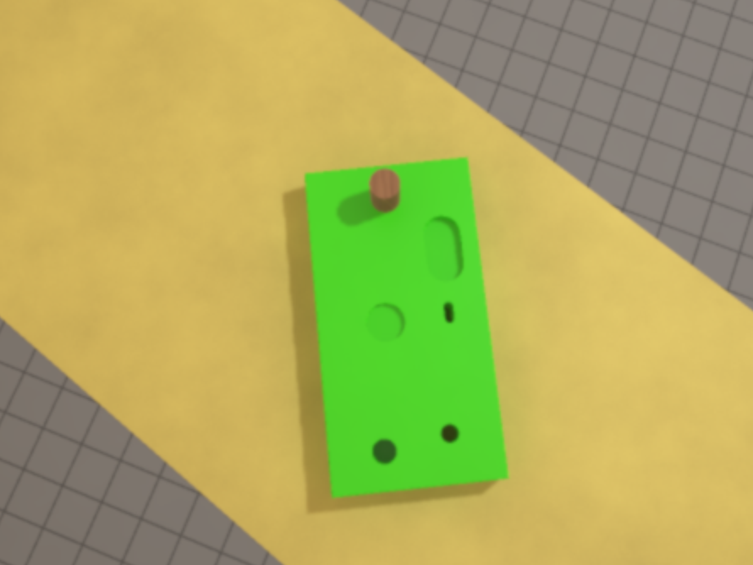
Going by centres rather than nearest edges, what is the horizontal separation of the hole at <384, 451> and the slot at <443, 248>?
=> about 0.091 meters
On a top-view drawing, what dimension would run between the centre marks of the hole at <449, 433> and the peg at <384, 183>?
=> about 0.106 meters
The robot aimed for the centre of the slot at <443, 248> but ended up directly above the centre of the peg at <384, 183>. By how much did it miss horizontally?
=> about 0.034 meters
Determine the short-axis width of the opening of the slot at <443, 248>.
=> about 0.016 meters
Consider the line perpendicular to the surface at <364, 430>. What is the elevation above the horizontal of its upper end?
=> about 90 degrees
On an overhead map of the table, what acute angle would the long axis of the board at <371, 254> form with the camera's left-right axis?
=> about 84 degrees
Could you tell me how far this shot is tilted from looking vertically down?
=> about 10 degrees
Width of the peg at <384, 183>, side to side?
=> about 0.013 meters
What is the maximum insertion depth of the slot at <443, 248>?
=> about 0.005 meters
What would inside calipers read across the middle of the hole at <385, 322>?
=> about 0.017 meters
